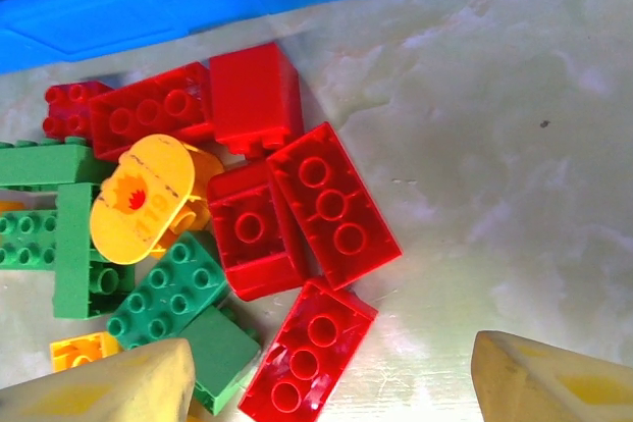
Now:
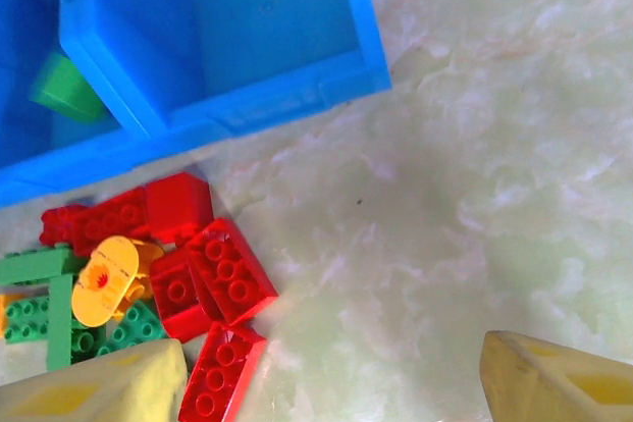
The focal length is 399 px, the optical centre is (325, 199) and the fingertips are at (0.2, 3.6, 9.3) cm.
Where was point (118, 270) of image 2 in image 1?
[162, 186]
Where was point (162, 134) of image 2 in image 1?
out of view
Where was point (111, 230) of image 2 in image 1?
[150, 126]
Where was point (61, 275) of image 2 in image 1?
[75, 183]
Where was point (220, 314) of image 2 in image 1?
[318, 270]
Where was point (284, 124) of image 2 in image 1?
out of view
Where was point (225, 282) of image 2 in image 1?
[329, 224]
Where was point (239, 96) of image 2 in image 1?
out of view
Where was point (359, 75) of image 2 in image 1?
out of view
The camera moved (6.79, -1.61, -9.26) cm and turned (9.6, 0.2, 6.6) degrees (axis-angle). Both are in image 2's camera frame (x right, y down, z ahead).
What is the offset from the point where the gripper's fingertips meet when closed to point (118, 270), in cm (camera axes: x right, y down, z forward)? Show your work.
In image 1: (162, 186)
Lens distortion: small
Without the rotation = (162, 186) rotated by (-9.6, -0.2, -6.6) degrees = (162, 272)
Parallax in x = 162 − 118 = 44 px
Pixels from centre = 162 − 325 = -163 px
Depth = (focal length × move right − pixels from centre × move ahead) ÷ parallax = (399 × 6.79 − (-163) × (-9.26)) ÷ 44 = (2709.21 − 1509.38) ÷ 44 = 1199.83 ÷ 44 = 27.3 cm
Right of the camera = (x − centre x) × depth ÷ focal length = (118 − 325) × 27.3 ÷ 399 = -14.2 cm
Down from the camera = (y − centre y) × depth ÷ focal length = (270 − 199) × 27.3 ÷ 399 = 4.9 cm
Offset = (right, down, depth) − fingertips = (-14.2, 4.9, 27.3) − (0.2, 3.6, 9.3) = (-14.4, 1.3, 18.0) cm
Between the fingers? no
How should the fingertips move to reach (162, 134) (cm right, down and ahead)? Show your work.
In image 1: out of view, so can't triangulate
Depth ≈ 25.0 cm
Right of the camera = (x − centre x) × depth ÷ focal length = (162 − 325) × 25.0 ÷ 399 = -10.2 cm
Down from the camera = (y − centre y) × depth ÷ focal length = (134 − 199) × 25.0 ÷ 399 = -4.1 cm
Offset = (right, down, depth) − fingertips = (-10.2, -4.1, 25.0) − (0.2, 3.6, 9.3) = (-10.4, -7.7, 15.7) cm
Between the fingers? no
